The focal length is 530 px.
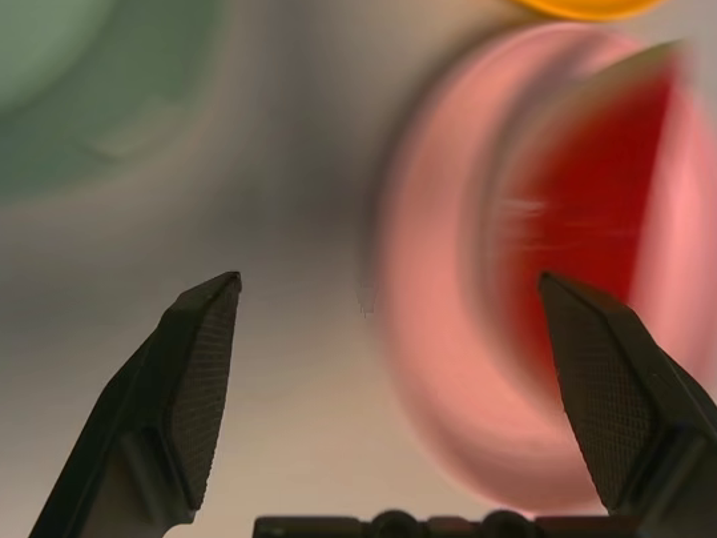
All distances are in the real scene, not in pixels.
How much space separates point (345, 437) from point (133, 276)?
102 mm

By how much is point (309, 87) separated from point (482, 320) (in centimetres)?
11.9

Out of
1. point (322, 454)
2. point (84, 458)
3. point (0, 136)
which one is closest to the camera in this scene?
point (84, 458)

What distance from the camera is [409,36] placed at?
205 millimetres

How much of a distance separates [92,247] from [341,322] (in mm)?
92

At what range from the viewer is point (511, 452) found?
0.761 ft

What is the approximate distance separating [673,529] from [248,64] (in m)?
0.173

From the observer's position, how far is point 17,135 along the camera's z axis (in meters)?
0.154

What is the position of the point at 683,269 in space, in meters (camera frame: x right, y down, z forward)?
(0.167, 0.000, 0.272)

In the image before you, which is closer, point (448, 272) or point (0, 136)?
point (0, 136)

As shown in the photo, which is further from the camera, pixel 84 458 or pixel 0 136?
pixel 0 136

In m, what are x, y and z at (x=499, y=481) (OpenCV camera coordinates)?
(0.059, 0.089, 0.222)

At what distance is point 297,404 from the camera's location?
20.1 cm

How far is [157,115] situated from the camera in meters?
0.170

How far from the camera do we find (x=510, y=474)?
227 millimetres

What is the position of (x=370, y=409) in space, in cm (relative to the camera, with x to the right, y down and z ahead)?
(0.5, 5.7, 21.3)

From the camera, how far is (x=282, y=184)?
0.190 m

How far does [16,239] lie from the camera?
0.157 meters

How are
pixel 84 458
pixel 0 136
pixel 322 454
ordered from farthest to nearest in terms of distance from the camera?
1. pixel 322 454
2. pixel 0 136
3. pixel 84 458

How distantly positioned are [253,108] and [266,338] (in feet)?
0.273

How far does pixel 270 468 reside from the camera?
198 mm

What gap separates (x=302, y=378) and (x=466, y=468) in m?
0.082

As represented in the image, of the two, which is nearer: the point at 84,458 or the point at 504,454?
the point at 84,458
